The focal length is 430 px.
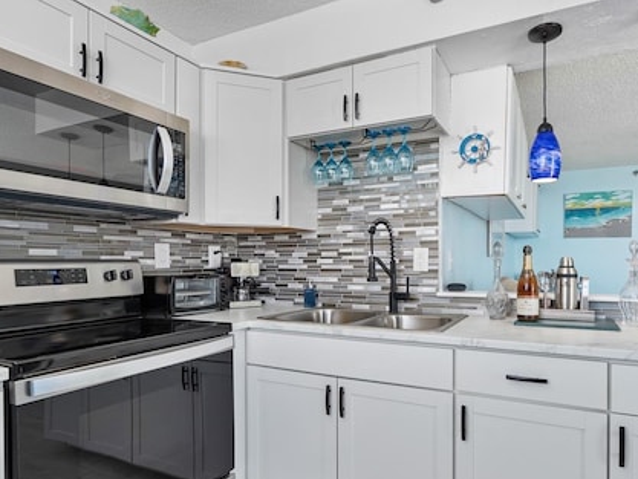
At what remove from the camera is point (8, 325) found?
1.64m

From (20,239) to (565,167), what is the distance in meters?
6.05

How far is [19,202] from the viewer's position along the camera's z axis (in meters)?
1.66

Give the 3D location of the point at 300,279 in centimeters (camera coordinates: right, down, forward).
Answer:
(-10, 25, 261)

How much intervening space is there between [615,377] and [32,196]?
1.99 meters

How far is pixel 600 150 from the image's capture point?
15.3ft

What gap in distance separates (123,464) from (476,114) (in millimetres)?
2098

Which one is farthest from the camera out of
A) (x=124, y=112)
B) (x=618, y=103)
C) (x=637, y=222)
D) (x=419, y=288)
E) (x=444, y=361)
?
(x=637, y=222)

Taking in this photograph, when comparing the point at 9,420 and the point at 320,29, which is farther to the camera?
the point at 320,29

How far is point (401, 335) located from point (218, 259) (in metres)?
1.51

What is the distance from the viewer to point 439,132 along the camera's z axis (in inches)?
85.5

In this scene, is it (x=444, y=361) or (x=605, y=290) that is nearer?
(x=444, y=361)

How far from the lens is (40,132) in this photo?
5.06 feet

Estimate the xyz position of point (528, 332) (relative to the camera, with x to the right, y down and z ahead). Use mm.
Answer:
(777, 345, 1502)

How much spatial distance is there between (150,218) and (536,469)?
190cm

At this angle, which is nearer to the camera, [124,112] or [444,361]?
[444,361]

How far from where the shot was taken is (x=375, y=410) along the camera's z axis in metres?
1.62

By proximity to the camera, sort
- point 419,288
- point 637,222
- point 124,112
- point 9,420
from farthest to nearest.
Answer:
point 637,222, point 419,288, point 124,112, point 9,420

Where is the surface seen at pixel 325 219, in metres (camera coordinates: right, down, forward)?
(0.05, -0.12, 2.54)

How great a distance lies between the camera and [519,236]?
18.4ft

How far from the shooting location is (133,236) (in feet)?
7.38

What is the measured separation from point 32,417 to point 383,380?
109cm

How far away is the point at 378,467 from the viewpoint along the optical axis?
1.60m
